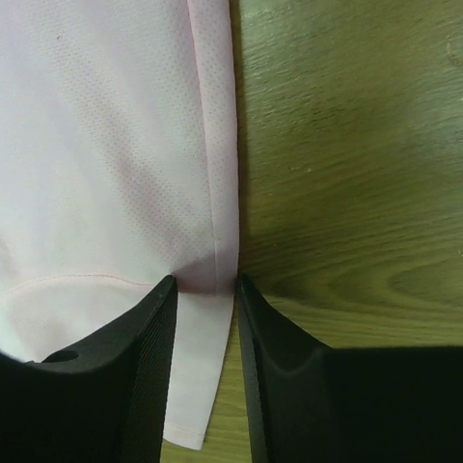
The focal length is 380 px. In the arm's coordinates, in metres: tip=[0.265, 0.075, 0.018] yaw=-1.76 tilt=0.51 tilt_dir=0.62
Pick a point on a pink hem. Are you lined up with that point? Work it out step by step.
Pink hem: at (213, 232)
Going straight down, the gripper lands at: (210, 276)
Offset right in the image: about 0.001 m
Offset up in the image: about 0.021 m
Image right, in the arm's axes = (cos(yaw), sin(yaw)) = (cos(-1.76), sin(-1.76)) = (-0.188, -0.982)
Image up, in the arm's axes = (-sin(yaw), cos(yaw)) = (0.982, -0.188)
Move = offset right * image right + offset up * image up = 0.001 * (-0.188, -0.982) + 0.021 * (0.982, -0.188) = (0.020, -0.005) m
Goal = tip + move = (0.265, 0.075) + (0.020, -0.005) = (0.285, 0.070) m
Length of the move = sqrt(0.020^2 + (-0.005)^2) = 0.021 m
Lined up (within 0.02 m)? 0.021 >= 0.02, so no
